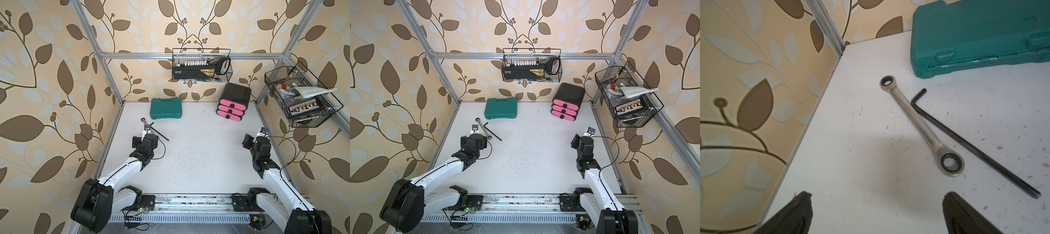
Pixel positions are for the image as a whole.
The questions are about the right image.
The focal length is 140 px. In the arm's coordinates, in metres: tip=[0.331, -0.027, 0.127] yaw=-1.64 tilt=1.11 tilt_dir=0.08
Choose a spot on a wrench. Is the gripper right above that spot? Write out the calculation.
Wrench: pixel (919, 124)
Where the gripper would land: (904, 211)
Gap right in the picture: about 0.042 m
Gap up in the picture: about 0.118 m
Picture right, in the arm's axes = (cos(yaw), sin(yaw)) = (cos(-1.64), sin(-1.64)) = (-0.069, -0.998)
Picture up, in the arm's axes = (-sin(yaw), cos(yaw)) = (0.998, -0.069)
Move = gap right * picture right + gap up * picture up = 0.042 * (-0.069, -0.998) + 0.118 * (0.998, -0.069) = (0.115, -0.050) m
Goal = tip + move = (0.331, -0.027) + (0.115, -0.050) = (0.446, -0.077) m
Distance to move = sqrt(0.115^2 + (-0.050)^2) = 0.125 m
Lined up (within 0.02 m)? 0.125 >= 0.02, so no
